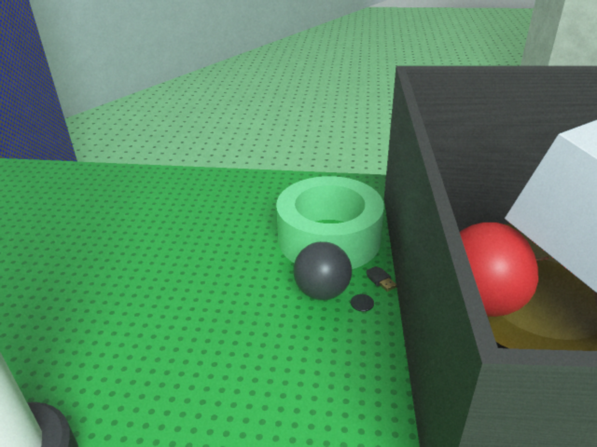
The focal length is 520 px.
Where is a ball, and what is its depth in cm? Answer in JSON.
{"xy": [322, 270], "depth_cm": 47.5}
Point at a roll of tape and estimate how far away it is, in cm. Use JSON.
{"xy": [330, 206], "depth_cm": 61.1}
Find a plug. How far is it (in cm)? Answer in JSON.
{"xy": [381, 278], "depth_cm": 52.3}
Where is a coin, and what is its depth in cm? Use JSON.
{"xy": [362, 303], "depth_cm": 50.3}
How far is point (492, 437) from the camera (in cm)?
26.5
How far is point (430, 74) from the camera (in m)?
0.552
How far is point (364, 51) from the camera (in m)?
3.590
